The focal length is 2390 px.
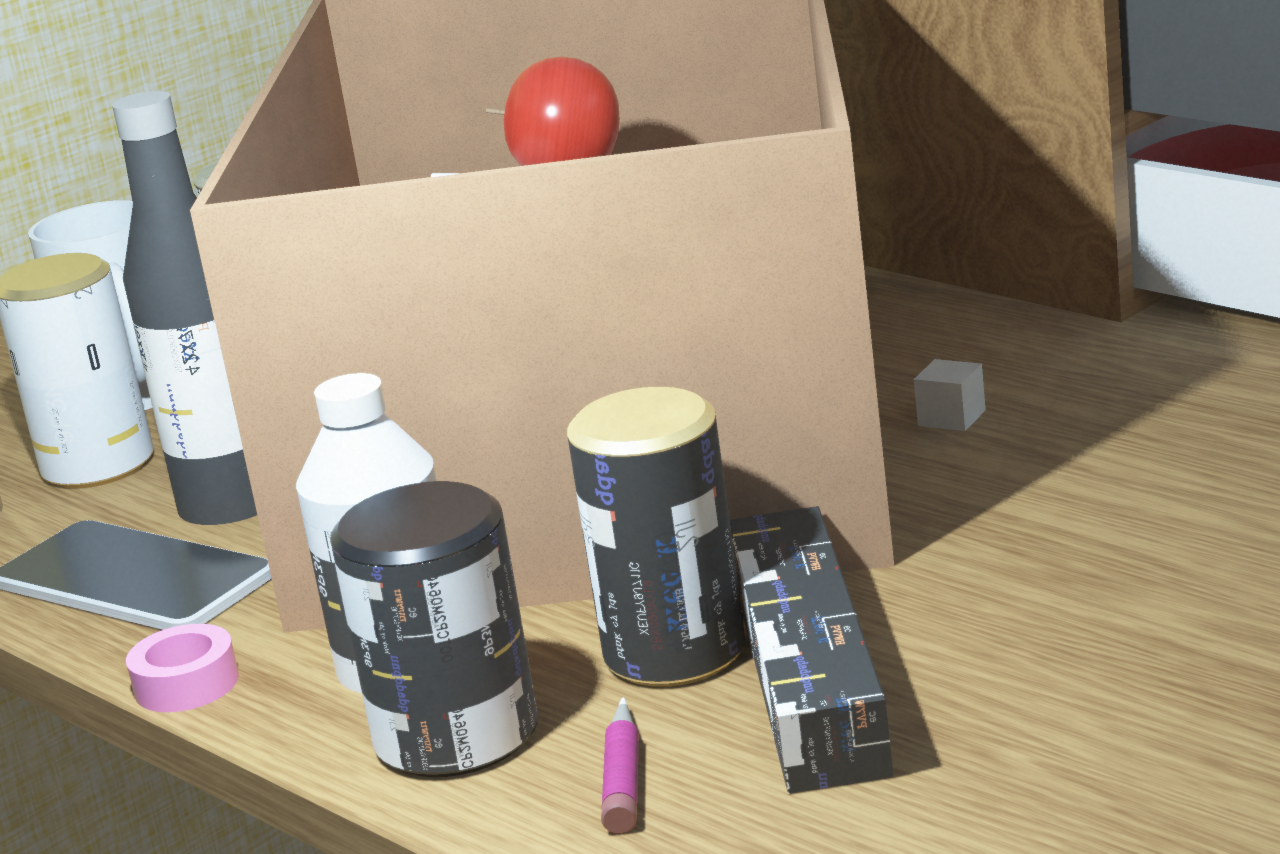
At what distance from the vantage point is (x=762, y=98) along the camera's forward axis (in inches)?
57.69

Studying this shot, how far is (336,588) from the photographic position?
108.7 centimetres

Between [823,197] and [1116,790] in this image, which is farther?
[823,197]

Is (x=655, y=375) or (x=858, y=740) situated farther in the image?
(x=655, y=375)

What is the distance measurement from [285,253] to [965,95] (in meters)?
0.489

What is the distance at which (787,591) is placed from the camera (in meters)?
1.062

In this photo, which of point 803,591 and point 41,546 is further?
point 41,546

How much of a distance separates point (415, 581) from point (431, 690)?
0.171 ft

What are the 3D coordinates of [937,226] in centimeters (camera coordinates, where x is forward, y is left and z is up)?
(146.7, -18.2, 12.3)

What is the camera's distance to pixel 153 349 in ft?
4.142

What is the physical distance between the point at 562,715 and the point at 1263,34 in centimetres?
53.6

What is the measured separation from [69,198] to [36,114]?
67 millimetres

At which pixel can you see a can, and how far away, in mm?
[435, 627], 998 mm

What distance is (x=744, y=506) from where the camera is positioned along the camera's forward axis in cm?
114.1

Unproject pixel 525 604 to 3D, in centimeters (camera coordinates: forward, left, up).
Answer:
(116.5, 5.6, -8.6)

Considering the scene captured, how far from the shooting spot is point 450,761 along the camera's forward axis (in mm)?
1024

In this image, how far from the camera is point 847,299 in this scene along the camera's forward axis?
1.097 metres

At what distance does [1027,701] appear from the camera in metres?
1.025
